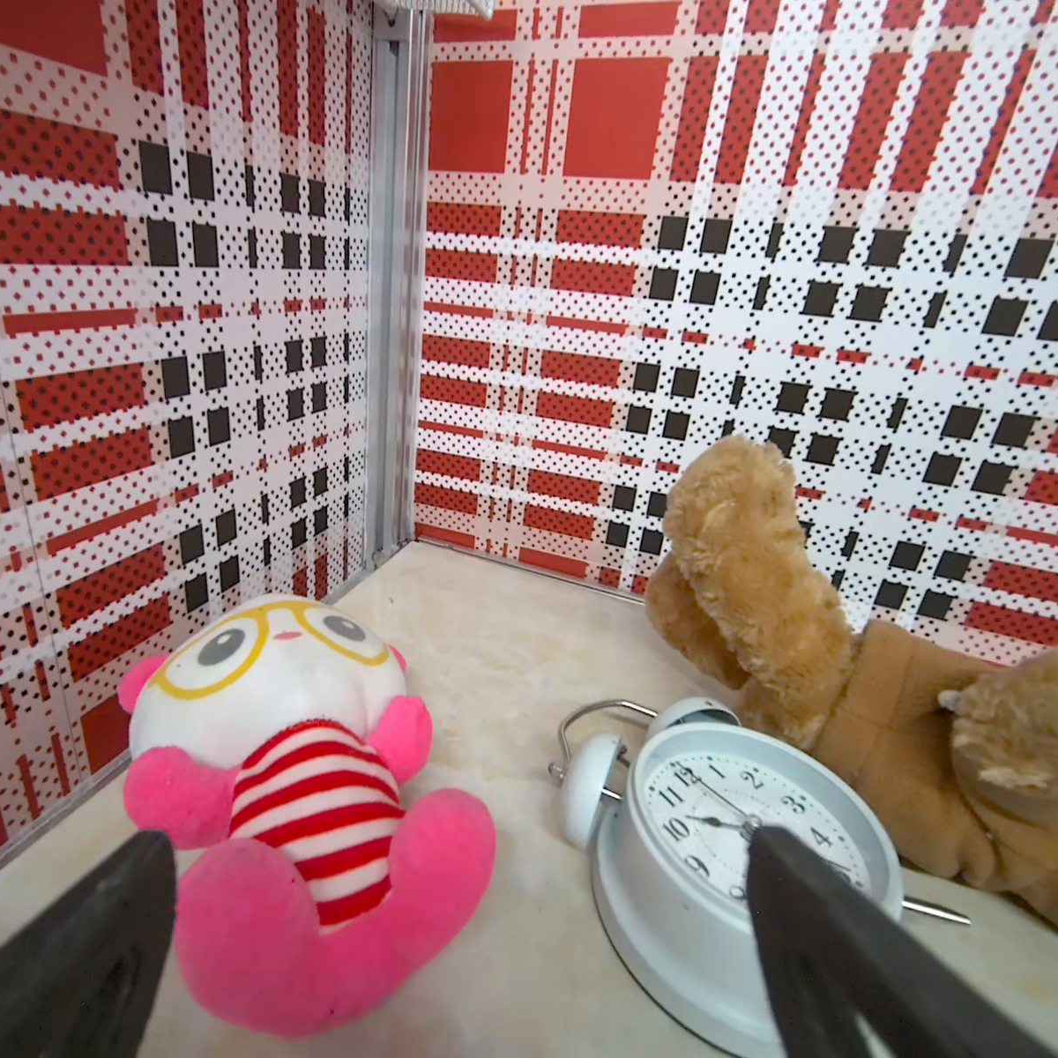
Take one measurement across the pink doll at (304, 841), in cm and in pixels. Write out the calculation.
True size ≈ 16.7 cm
Endpoints: (192, 638), (389, 993)
Size in the image = √((389 − 192)² + (993 − 638)²) = 406 px
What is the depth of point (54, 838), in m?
0.272
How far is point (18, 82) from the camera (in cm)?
25.7
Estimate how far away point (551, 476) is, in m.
0.564
